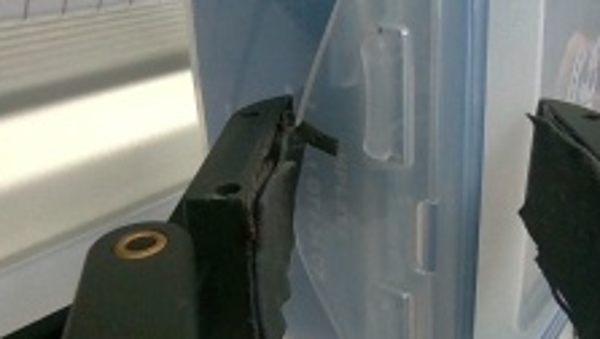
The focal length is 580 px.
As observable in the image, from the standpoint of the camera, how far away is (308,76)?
12.1cm

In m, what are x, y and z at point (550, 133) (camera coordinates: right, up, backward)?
(0.041, 0.006, -0.091)

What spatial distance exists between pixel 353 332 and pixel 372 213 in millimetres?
35

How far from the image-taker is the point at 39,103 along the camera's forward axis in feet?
1.11

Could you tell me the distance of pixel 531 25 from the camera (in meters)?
0.11

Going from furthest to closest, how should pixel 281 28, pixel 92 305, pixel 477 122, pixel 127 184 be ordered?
pixel 127 184
pixel 281 28
pixel 477 122
pixel 92 305

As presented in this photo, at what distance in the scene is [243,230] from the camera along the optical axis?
7.7cm

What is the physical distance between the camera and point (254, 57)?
0.14 metres

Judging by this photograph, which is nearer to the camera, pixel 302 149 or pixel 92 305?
pixel 92 305

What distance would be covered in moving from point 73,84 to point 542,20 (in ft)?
0.99

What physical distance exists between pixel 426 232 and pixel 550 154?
0.02 metres

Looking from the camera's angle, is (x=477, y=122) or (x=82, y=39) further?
(x=82, y=39)

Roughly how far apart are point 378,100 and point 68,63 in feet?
1.04

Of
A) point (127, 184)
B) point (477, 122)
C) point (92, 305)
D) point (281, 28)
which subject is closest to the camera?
point (92, 305)

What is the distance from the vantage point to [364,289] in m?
0.12

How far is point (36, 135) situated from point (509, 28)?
0.934 ft

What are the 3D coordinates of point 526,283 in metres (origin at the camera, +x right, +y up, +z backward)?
(0.056, -0.028, -0.142)

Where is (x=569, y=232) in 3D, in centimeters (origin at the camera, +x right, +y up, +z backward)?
(4.2, -1.0, -8.7)

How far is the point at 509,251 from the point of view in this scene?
125mm

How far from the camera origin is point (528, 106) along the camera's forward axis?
0.12 meters

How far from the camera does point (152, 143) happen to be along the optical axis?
34.9 centimetres

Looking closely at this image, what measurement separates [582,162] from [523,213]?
0.03 m
